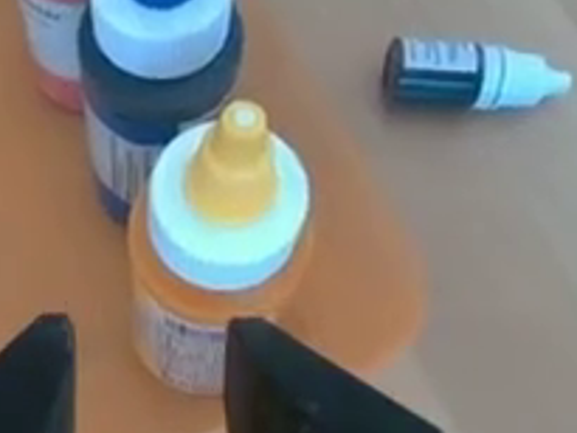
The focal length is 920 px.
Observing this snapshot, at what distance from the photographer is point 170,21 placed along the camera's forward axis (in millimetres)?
170

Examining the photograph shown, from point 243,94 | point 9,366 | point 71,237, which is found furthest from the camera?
point 243,94

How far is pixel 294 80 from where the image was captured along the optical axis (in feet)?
0.916

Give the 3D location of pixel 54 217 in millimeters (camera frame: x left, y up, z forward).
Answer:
(66, 0, 252)

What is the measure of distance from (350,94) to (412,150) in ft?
0.080

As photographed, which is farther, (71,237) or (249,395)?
(71,237)

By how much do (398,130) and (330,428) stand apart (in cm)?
20.3

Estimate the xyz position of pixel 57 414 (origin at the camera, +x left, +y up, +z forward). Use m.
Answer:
(0.020, -0.017, 0.077)

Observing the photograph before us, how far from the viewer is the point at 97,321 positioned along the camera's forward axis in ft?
0.797

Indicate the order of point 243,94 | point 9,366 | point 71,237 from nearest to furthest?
1. point 9,366
2. point 71,237
3. point 243,94

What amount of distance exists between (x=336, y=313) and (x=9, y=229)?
0.092 meters

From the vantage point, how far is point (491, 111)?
0.283 m

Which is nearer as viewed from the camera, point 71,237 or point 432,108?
point 71,237

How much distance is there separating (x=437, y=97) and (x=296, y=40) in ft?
0.148

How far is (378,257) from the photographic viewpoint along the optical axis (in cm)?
26.1

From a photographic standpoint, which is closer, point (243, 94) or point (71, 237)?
point (71, 237)

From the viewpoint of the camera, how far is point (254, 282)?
0.536 feet

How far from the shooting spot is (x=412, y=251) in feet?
0.864

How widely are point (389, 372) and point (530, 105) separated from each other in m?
0.091

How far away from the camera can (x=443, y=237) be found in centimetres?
26.6

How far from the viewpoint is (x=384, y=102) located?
0.280m

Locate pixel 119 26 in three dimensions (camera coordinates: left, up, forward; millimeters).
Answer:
(32, 36, 169)
